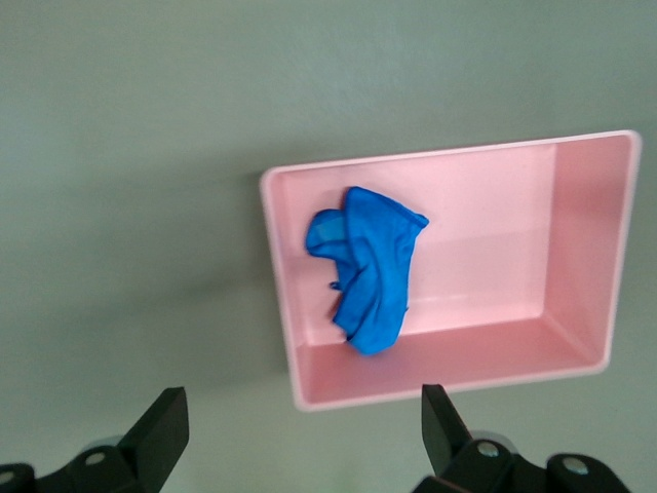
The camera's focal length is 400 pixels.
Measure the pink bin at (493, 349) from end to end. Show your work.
Real size ≈ 32.0 cm
Edges: (278, 290), (623, 253)
Size in pixels = √((623 − 278)² + (290 − 253)²) = 347 px
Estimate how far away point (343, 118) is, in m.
0.405
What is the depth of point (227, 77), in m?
0.385
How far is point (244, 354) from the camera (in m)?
0.483
